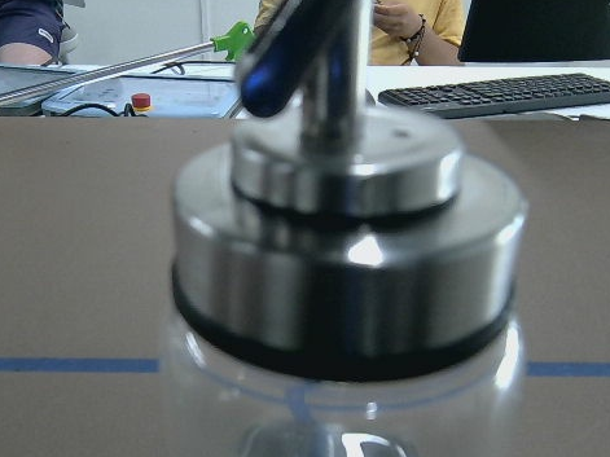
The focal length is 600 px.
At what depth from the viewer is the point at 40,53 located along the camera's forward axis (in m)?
1.38

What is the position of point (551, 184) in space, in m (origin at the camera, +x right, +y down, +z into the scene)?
(0.204, -0.036, 0.516)

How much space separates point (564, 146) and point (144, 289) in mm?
437

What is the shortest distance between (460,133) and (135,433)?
474mm

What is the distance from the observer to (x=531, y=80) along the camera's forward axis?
114.6cm

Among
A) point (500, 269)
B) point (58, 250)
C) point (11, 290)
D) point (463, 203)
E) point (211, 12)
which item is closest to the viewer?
point (500, 269)

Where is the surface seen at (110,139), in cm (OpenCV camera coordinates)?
(-19.1, -8.8, 58.3)

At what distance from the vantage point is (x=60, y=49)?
155.9 cm

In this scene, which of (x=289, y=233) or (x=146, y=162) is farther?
(x=146, y=162)

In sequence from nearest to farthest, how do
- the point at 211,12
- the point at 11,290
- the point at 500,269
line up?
1. the point at 500,269
2. the point at 11,290
3. the point at 211,12

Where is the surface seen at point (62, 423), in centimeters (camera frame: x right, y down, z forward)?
(-10.8, 8.7, 25.7)

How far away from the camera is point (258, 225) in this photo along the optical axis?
8.3 cm

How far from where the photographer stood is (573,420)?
0.28 m

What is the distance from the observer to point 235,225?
84 mm

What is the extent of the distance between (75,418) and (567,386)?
0.23m

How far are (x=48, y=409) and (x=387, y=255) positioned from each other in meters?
0.24

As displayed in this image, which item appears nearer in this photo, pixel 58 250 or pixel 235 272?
pixel 235 272

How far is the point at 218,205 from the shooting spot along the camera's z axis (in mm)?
87

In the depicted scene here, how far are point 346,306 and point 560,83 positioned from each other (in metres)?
1.17

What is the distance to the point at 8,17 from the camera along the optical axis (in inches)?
56.45

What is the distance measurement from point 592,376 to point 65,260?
31.2cm

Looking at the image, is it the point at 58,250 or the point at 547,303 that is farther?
the point at 58,250

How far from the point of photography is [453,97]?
103.0 centimetres
